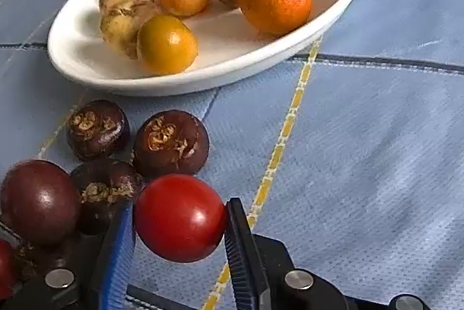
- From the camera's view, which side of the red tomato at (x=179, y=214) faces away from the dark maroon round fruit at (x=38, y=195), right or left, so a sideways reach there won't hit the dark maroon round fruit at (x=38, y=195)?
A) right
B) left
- A
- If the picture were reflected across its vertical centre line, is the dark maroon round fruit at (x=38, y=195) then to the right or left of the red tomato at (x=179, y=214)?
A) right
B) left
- A
